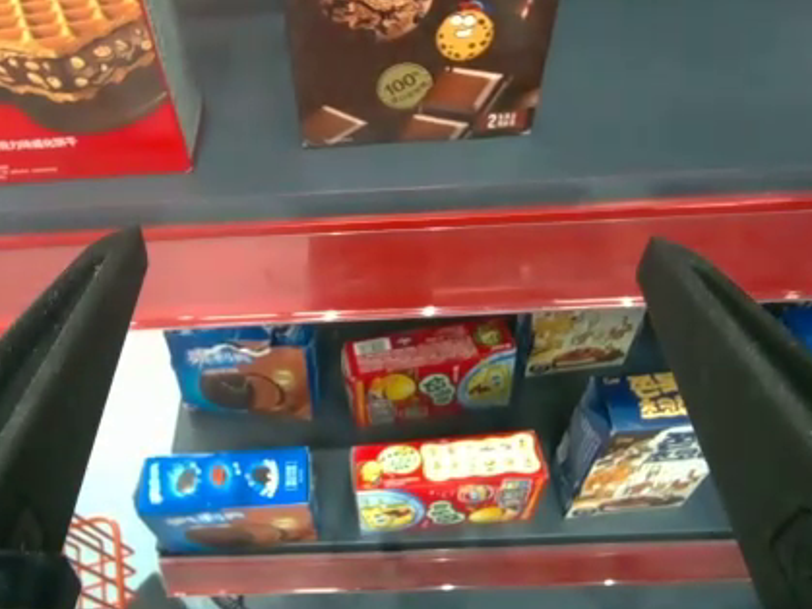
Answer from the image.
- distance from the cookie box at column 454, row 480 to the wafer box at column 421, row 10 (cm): 37.7
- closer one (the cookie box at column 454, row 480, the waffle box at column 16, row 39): waffle box
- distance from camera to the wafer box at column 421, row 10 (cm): 20.3
